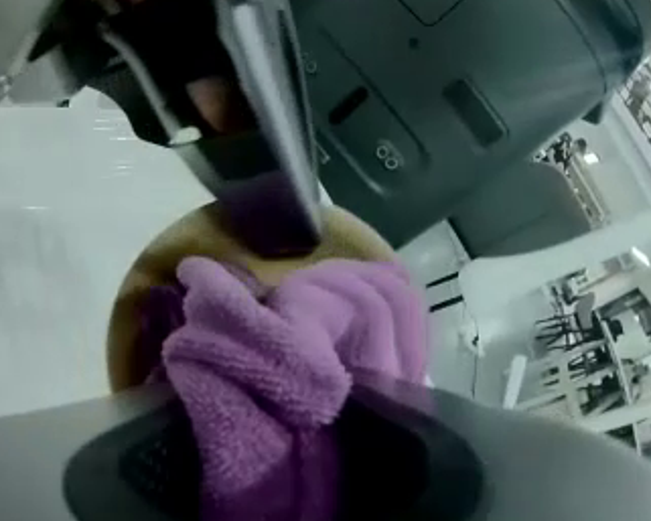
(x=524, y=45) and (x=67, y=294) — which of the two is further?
(x=524, y=45)

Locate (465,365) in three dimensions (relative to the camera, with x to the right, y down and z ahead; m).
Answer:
(0.729, 0.556, 1.549)

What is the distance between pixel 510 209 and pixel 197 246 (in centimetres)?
102.1

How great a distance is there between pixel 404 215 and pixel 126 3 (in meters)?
0.551

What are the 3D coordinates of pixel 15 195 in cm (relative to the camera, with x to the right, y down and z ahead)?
(-22.7, -4.0, 15.5)

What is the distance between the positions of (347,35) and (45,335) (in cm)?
56.1

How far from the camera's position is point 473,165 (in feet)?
1.531

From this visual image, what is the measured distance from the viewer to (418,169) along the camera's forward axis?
498 mm

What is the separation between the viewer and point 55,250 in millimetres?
175

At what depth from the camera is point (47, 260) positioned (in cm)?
17.0

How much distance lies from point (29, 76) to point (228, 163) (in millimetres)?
65

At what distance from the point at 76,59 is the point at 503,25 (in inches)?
20.34

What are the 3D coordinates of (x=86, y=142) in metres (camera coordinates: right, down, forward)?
(-0.200, -0.095, 0.198)

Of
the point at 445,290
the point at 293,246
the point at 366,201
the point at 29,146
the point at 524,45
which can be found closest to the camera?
the point at 293,246

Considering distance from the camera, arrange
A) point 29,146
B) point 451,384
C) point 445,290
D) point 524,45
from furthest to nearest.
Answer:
point 445,290
point 451,384
point 524,45
point 29,146

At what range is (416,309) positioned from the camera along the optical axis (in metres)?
0.117

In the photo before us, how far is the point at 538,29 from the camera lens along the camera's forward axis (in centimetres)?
32.4

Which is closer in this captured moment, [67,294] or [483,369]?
[67,294]

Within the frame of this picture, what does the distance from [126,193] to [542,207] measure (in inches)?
40.61

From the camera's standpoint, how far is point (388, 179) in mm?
526

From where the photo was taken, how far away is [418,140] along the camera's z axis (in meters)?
0.473

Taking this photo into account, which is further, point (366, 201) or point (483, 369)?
point (483, 369)

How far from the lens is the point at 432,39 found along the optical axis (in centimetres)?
38.5
